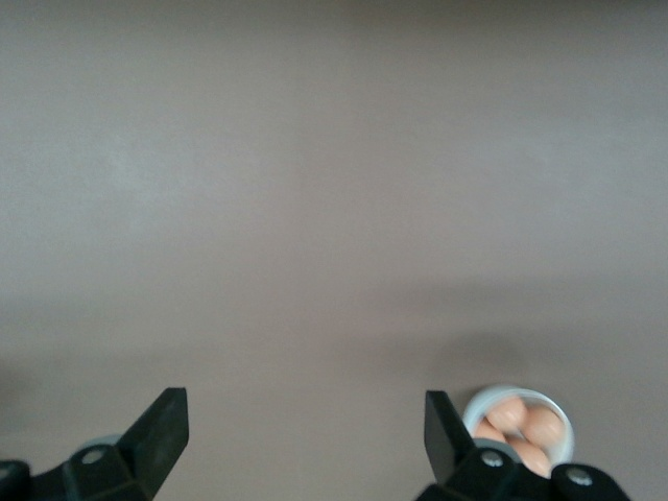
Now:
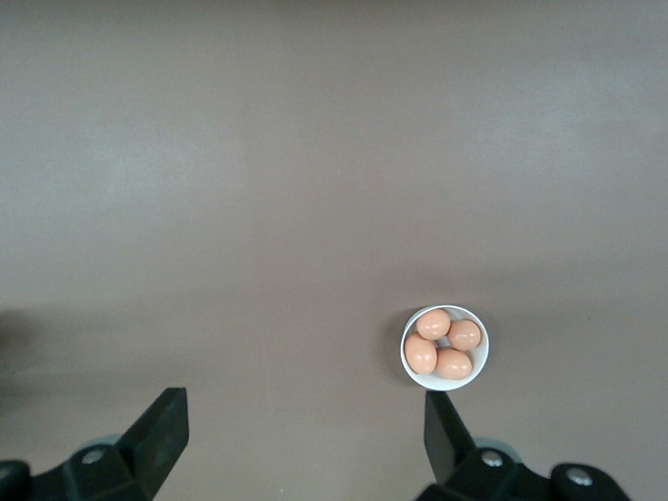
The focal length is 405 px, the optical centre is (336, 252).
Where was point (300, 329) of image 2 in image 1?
[344, 403]
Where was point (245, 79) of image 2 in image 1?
[309, 106]
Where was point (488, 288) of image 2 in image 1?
[567, 369]
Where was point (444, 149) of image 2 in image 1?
[530, 207]
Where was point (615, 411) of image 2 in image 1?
out of view
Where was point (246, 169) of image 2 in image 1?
[300, 210]
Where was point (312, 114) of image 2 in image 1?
[383, 153]
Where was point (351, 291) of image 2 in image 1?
[409, 362]
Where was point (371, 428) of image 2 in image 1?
out of view
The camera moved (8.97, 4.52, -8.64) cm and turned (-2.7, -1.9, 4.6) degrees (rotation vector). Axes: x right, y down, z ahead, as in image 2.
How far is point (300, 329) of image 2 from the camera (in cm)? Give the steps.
Match in image 1: (344, 403)
Lens distortion: small
With the camera's turn undone = (344, 403) rotated by (2.7, 1.9, -4.6) degrees = (368, 380)
Shift in x = 368 - 300 = 68 px
Pixels from centre = 368 - 336 = 32 px
Depth = (focal length × move right - pixels from centre × move ahead) / shift = (405 × 8.97 - 32 × (-8.64)) / 68 = (3632.85 - (-276.48)) / 68 = 3909.33 / 68 = 57.5 cm
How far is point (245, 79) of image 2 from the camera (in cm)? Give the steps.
Match in image 1: (309, 106)
Lens distortion: small
With the camera's turn undone = (309, 106) rotated by (2.7, 1.9, -4.6) degrees = (310, 87)
Shift in x = 310 - 245 = 65 px
Pixels from centre = 310 - 336 = -26 px
Depth = (focal length × move right - pixels from centre × move ahead) / shift = (405 × 8.97 - (-26) × (-8.64)) / 65 = (3632.85 - 224.64) / 65 = 3408.21 / 65 = 52.4 cm
